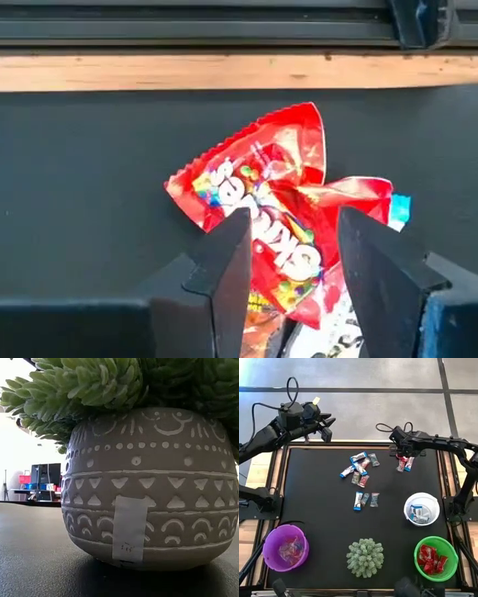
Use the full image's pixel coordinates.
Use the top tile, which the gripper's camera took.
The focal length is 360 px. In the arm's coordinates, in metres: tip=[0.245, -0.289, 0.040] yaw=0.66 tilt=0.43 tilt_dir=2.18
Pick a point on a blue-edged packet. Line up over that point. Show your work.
Blue-edged packet: at (399, 209)
Spot straight below the gripper: (293, 214)
Gap right in the image: about 0.045 m
Gap up in the image: about 0.001 m
Image right, in the arm's axes = (cos(yaw), sin(yaw)) = (cos(0.66), sin(0.66)) = (0.790, 0.613)
Image up, in the arm's axes = (-sin(yaw), cos(yaw)) = (-0.613, 0.790)
Move = gap right * image right + gap up * image up = 0.045 * (0.790, 0.613) + 0.001 * (-0.613, 0.790) = (0.035, 0.028) m
Target = tip + move = (0.245, -0.289) + (0.035, 0.028) = (0.280, -0.261) m
Length of the move = sqrt(0.035^2 + 0.028^2) = 0.045 m
Lined up to begin with (within 0.02 m)? 0.045 >= 0.02, so no
